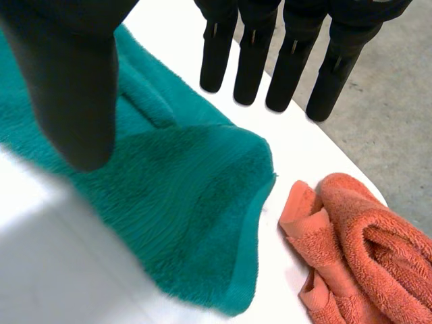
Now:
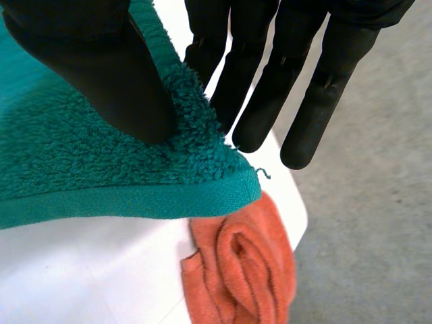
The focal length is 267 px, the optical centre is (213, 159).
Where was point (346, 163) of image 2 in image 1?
[407, 116]
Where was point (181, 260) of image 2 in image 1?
[299, 295]
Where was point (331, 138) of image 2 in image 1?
[379, 94]
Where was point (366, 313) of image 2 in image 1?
out of view
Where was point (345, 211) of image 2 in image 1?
[427, 172]
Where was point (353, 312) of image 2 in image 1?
out of view
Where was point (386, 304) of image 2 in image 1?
out of view
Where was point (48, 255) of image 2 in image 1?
out of view
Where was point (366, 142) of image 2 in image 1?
[425, 83]
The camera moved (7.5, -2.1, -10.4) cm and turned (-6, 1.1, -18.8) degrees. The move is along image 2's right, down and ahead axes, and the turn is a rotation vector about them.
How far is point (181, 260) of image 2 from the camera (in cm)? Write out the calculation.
Same point in image 1: (299, 295)
Lens distortion: small
Without the rotation = (299, 295) rotated by (6, -1.1, 18.8) degrees = (248, 280)
Disparity in x = 248 − 181 = 67 px
Pixels from centre = 248 − 213 = 35 px
Depth = (focal length × move right − pixels from centre × move ahead) / disparity = (267 × 7.5 − 35 × (-10.4)) / 67 = (2002.5 − (-364)) / 67 = 2366.5 / 67 = 35.3 cm
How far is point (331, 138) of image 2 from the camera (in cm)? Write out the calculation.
Same point in image 1: (379, 94)
Lens distortion: small
Without the rotation = (379, 94) rotated by (6, -1.1, 18.8) degrees = (392, 123)
Disparity in x = 392 − 331 = 61 px
Pixels from centre = 392 − 213 = 179 px
Depth = (focal length × move right − pixels from centre × move ahead) / disparity = (267 × 7.5 − 179 × (-10.4)) / 61 = (2002.5 − (-1861.6)) / 61 = 3864.1 / 61 = 63.3 cm
